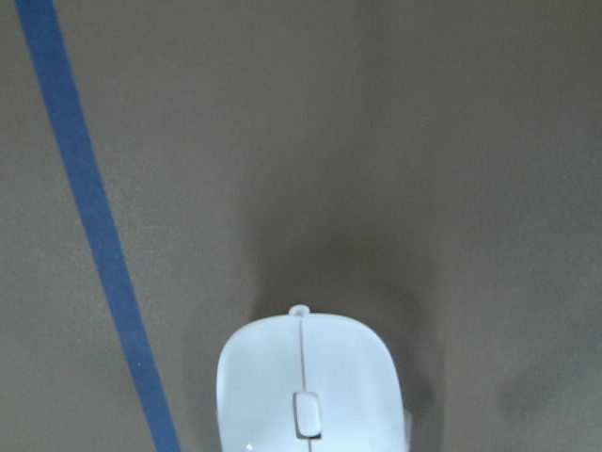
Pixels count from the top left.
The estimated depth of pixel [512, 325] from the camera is 14.1 centimetres.
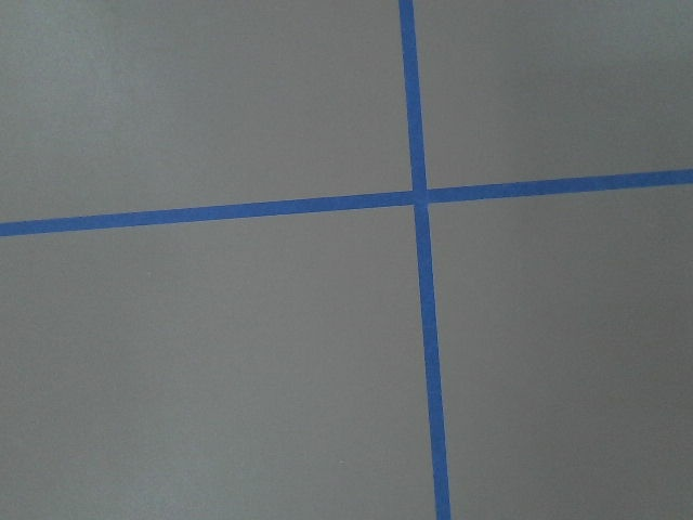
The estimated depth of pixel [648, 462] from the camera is 33.8 centimetres.
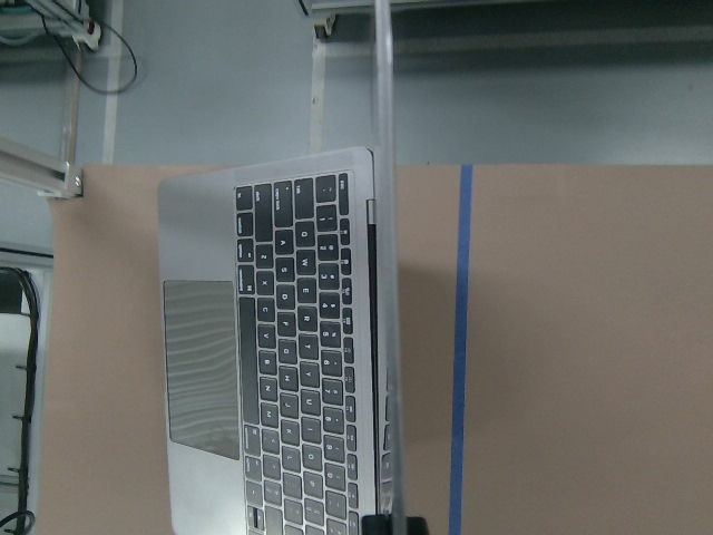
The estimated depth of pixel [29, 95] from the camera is 152.6 centimetres.
